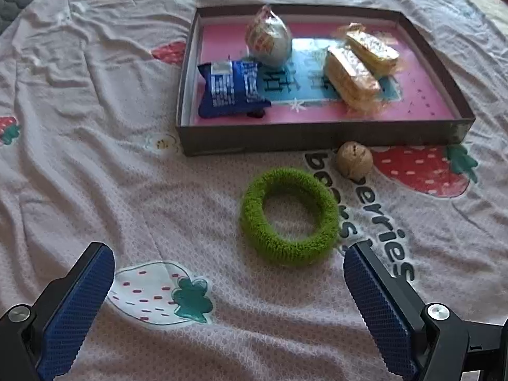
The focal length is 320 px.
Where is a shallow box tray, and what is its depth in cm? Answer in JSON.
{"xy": [320, 138], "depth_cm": 29.0}
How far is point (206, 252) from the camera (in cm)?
23.6
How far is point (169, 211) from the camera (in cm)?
26.1
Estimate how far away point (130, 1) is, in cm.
51.6
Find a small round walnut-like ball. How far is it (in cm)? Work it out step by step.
Pixel: (355, 159)
Endpoints: (346, 178), (362, 144)
Span in pixels = sqrt((362 - 346)**2 + (178 - 144)**2) = 38 px
Actual span ~ 3.3 cm
Depth = focal length * actual span / span in pixels = 320 * 3.3 / 38 = 27.8 cm
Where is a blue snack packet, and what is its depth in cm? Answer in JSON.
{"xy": [229, 88], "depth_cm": 31.9}
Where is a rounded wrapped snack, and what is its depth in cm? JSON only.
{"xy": [269, 39], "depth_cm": 33.9}
